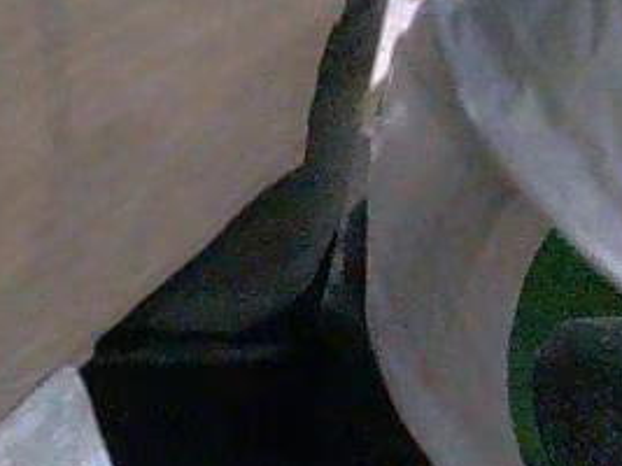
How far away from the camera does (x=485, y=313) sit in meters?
0.437

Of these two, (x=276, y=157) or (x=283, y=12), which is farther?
(x=276, y=157)

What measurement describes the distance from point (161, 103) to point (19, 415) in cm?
9.5

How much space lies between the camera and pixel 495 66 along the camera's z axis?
36.4cm

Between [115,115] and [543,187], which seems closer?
[115,115]

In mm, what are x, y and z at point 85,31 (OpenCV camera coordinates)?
(-50, -45, 209)

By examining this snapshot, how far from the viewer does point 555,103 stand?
1.139 ft

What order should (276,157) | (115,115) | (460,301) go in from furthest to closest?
1. (460,301)
2. (276,157)
3. (115,115)

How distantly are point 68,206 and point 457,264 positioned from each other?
0.797 ft

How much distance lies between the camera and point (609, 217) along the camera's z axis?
345mm

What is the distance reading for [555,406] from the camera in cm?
10.6

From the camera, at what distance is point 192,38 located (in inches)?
10.05

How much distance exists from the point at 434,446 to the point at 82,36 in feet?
1.183

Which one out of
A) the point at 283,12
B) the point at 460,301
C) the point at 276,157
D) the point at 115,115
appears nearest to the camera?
the point at 115,115

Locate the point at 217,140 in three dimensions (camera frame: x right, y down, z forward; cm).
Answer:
(-3.0, -2.9, 30.5)

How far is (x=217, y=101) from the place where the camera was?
0.291m

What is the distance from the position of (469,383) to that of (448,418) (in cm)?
3.4

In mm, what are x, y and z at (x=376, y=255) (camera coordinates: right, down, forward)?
(34, 12, 511)

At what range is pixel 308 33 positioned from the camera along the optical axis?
1.114 feet

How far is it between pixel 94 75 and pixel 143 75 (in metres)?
0.022

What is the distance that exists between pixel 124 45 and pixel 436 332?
11.24 inches

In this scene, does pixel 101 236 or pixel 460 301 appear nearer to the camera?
pixel 101 236

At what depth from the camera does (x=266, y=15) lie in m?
0.296
